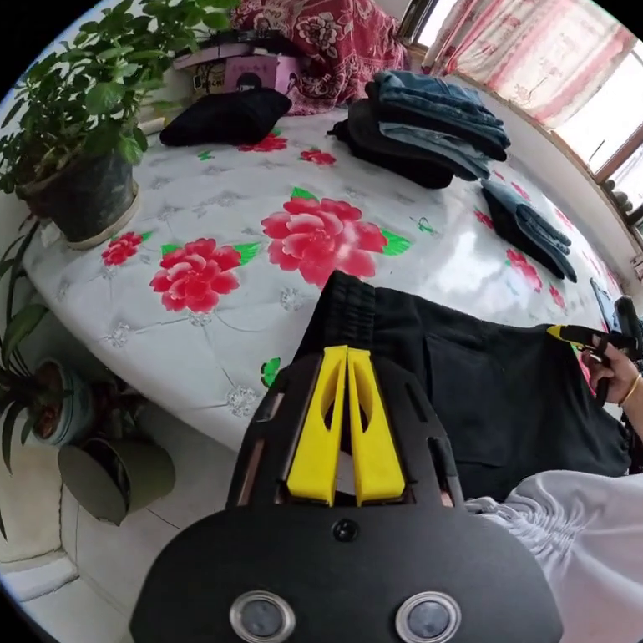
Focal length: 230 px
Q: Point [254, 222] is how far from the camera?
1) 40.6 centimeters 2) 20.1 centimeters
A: 1
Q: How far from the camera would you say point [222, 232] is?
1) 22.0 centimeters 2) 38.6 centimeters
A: 2
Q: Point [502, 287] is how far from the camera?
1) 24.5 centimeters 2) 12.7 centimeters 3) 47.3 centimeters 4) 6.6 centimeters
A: 3
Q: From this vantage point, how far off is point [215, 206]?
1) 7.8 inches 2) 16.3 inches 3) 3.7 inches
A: 2
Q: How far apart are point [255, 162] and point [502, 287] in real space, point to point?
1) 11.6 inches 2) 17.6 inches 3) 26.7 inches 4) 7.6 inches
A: 3
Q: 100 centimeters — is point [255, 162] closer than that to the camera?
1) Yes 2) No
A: 1
